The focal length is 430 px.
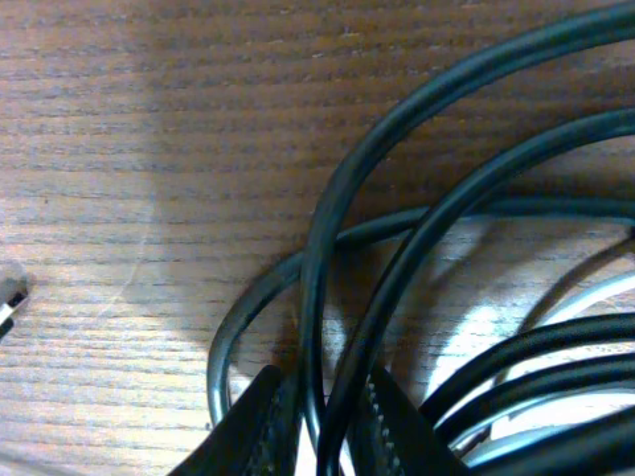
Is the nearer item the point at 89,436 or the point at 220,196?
the point at 220,196

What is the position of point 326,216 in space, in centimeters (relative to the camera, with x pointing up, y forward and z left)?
(0.4, 7.7, -0.2)

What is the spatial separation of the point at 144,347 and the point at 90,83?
55 millimetres

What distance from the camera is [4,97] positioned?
0.076 metres

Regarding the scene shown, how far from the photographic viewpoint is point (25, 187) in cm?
8.3

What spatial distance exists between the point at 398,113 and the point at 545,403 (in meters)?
0.064

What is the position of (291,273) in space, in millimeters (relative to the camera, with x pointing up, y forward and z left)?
(-7, 84, 5)

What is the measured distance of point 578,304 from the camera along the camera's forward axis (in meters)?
0.080

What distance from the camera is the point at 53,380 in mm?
103

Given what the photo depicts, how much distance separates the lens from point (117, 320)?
94 mm

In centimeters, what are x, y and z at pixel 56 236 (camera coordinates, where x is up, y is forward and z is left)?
(0.0, 8.7, 5.2)

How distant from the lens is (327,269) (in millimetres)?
81

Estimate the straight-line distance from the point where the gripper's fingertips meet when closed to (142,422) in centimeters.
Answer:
4.7

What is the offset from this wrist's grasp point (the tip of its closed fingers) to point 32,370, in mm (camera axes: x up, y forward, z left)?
(2, 7, 69)

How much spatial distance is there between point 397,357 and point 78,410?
0.260 feet

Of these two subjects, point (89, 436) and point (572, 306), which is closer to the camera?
point (572, 306)

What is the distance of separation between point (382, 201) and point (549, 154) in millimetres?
29

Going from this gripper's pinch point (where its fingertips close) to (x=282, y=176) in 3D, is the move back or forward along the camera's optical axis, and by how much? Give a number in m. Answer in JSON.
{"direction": "back", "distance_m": 0.018}

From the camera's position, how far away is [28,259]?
0.090m

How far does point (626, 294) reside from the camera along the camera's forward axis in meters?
0.079

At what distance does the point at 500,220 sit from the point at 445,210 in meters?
0.011

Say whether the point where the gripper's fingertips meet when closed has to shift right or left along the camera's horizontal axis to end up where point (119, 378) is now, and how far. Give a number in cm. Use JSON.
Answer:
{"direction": "left", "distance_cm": 4.7}

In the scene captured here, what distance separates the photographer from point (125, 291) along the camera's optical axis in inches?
3.57

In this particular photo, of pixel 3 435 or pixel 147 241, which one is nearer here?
pixel 147 241

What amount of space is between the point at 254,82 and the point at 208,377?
64mm
